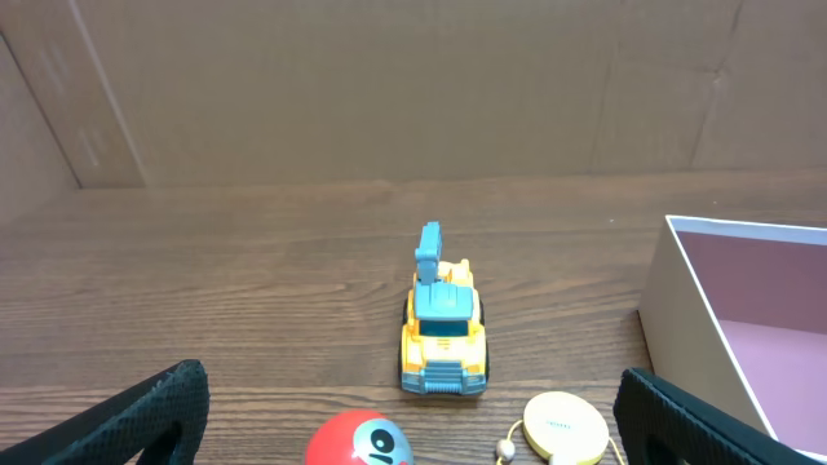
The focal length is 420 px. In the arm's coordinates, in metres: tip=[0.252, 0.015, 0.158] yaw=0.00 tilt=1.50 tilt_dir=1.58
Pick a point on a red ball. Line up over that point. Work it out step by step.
Red ball: at (362, 443)
Going straight down, the gripper lands: below the image
Gap right in the image ≈ -0.028 m
Gap up in the image ≈ 0.058 m
Image right, in the arm's axes = (cos(yaw), sin(yaw)) = (cos(0.00), sin(0.00)) = (1.000, 0.000)
Image up, in the arm's axes = (-sin(yaw), cos(yaw)) = (0.000, 1.000)
Move = gap right * image right + gap up * image up = -0.028 * (1.000, 0.000) + 0.058 * (0.000, 1.000) = (-0.028, 0.058) m
Target = tip + move = (0.252, 0.015) + (-0.028, 0.058) = (0.224, 0.073) m
Length of the move = sqrt((-0.028)^2 + 0.058^2) = 0.064 m
Already lined up (within 0.02 m)? 0.064 >= 0.02, so no
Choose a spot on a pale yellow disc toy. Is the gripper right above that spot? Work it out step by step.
Pale yellow disc toy: at (557, 424)
Going straight down, the gripper lands: below the image
Gap right in the image ≈ 0.085 m
Gap up in the image ≈ 0.100 m
Image right, in the arm's axes = (cos(yaw), sin(yaw)) = (cos(0.00), sin(0.00)) = (1.000, 0.000)
Image up, in the arm's axes = (-sin(yaw), cos(yaw)) = (0.000, 1.000)
Move = gap right * image right + gap up * image up = 0.085 * (1.000, 0.000) + 0.100 * (0.000, 1.000) = (0.085, 0.100) m
Target = tip + move = (0.252, 0.015) + (0.085, 0.100) = (0.337, 0.115) m
Length of the move = sqrt(0.085^2 + 0.100^2) = 0.131 m
Lined up (within 0.02 m)? 0.131 >= 0.02, so no
